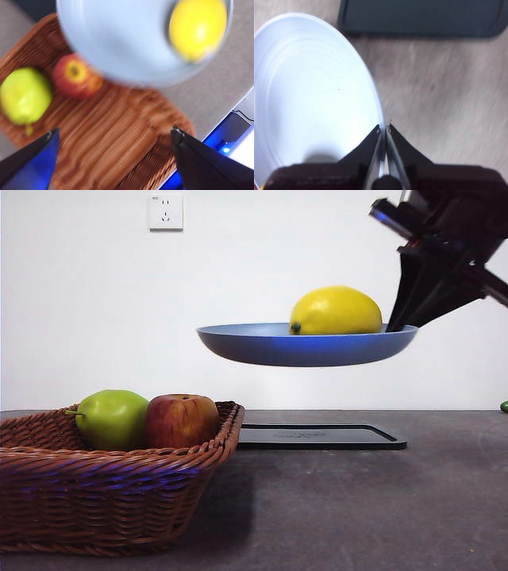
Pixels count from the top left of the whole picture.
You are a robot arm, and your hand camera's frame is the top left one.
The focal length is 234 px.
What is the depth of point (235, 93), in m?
0.379
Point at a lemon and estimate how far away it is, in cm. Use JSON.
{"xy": [198, 24], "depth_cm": 24.5}
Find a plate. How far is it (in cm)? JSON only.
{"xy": [117, 20], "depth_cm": 27.8}
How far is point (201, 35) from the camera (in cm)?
24.8
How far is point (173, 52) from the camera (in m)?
0.280
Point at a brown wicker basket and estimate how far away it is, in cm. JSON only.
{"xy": [117, 150], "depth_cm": 37.4}
